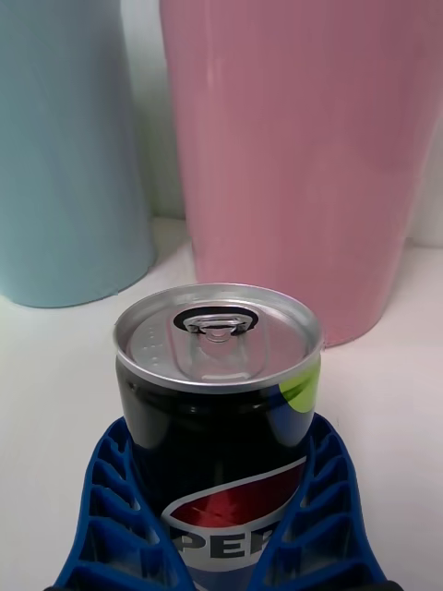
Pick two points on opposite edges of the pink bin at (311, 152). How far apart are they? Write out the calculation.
Real size ≈ 13.3 cm
Edge pixels: (181, 172), (420, 172)
Size in the image = 420 − 181 = 239 px
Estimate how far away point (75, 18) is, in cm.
20.8
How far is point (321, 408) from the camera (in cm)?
20.3
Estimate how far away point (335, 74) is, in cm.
14.6
